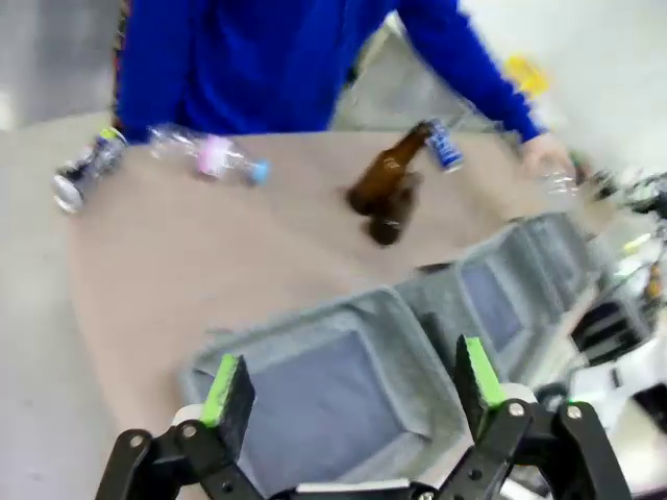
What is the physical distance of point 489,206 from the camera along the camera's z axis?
85.4 centimetres

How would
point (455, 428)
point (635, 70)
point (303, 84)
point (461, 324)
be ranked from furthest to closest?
point (635, 70) → point (303, 84) → point (461, 324) → point (455, 428)

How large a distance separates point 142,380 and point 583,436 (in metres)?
0.394

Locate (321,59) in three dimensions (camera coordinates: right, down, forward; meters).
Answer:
(-0.020, -0.317, 0.556)

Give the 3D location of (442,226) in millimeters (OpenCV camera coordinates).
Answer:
(212, -57, 718)

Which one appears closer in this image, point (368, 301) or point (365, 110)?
point (368, 301)

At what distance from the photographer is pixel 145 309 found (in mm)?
388

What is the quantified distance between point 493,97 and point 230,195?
53.8 cm

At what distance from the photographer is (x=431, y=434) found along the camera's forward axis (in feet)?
1.494

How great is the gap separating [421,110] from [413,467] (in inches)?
81.51

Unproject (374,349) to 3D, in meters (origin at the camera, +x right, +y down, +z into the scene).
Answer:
(0.055, 0.126, 0.496)

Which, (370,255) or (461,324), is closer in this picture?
(461,324)

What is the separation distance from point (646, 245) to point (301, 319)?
2295 millimetres

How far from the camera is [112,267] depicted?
389mm

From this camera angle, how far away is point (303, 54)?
0.527 meters

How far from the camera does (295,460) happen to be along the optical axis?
38.1 centimetres

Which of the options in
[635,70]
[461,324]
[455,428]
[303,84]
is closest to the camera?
[455,428]

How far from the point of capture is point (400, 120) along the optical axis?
2219 mm

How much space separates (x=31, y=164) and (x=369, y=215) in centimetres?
150.0

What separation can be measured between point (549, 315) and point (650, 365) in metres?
0.399

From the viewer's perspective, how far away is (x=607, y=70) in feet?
7.518

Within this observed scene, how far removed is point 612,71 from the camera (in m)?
2.259

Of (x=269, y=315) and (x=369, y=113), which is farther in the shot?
(x=369, y=113)
